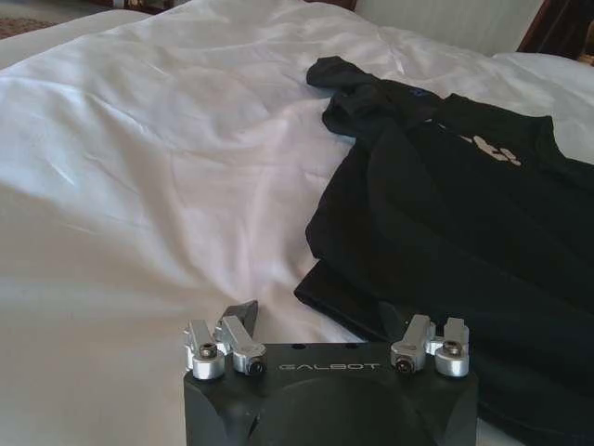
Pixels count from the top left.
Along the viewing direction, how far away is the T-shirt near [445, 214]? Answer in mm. Around 314 millimeters
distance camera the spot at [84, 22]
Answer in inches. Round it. Around 45 inches
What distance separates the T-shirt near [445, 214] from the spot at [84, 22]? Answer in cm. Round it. Around 131 centimeters
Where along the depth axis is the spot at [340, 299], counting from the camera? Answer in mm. Around 214 millimeters
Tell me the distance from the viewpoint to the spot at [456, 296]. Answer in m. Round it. Around 0.23 meters
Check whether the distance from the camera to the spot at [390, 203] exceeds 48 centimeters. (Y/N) N
